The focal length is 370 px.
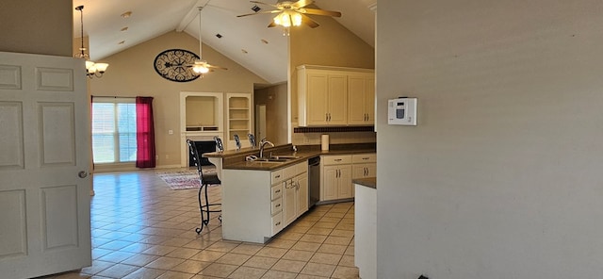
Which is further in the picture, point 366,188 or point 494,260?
point 366,188

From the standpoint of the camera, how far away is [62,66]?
3.19m

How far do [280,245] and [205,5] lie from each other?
20.6 feet

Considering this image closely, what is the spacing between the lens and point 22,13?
10.2 ft

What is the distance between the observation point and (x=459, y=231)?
1.68 m

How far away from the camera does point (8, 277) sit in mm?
3023

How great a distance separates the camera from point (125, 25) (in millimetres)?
7816

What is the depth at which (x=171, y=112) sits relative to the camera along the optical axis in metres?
10.9

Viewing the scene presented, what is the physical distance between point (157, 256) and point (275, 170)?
1.49 meters

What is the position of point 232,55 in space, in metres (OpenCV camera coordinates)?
(-2.08, -2.53, 11.02)

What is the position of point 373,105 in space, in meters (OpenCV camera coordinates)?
(1.30, -0.62, 6.62)

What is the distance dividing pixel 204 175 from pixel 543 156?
3919mm

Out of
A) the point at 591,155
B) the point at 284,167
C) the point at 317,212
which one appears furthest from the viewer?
the point at 317,212

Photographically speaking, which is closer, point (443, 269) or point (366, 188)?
point (443, 269)

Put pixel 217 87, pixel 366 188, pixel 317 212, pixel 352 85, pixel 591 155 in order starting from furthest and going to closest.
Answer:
1. pixel 217 87
2. pixel 352 85
3. pixel 317 212
4. pixel 366 188
5. pixel 591 155

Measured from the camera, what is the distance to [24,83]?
3.03m

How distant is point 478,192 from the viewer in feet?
5.22

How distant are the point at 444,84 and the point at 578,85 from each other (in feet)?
1.90

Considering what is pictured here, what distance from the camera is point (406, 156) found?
1973 mm

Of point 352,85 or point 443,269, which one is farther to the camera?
point 352,85

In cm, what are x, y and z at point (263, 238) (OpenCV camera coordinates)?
(-42, 109, 404)

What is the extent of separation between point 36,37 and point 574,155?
3.87 m

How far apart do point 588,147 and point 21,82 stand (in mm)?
3750
